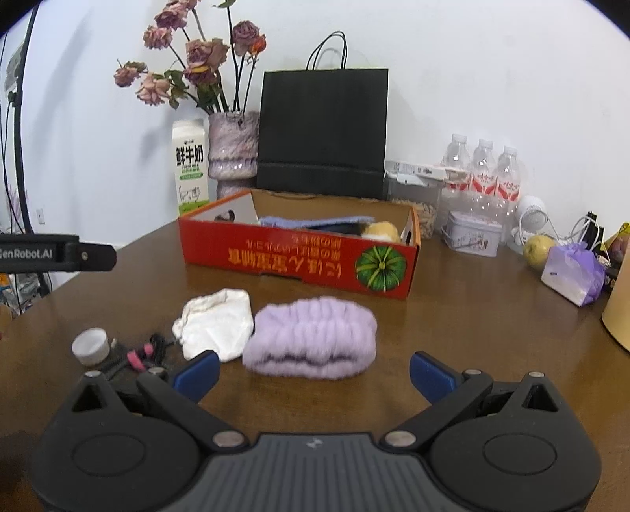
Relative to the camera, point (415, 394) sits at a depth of 211 millimetres.
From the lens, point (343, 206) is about 530 millimetres away.
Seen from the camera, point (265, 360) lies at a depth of 212 millimetres.
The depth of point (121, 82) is 433 millimetres.
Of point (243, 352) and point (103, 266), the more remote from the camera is point (243, 352).
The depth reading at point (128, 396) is 72 millimetres.
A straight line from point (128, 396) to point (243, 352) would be 143 millimetres long.
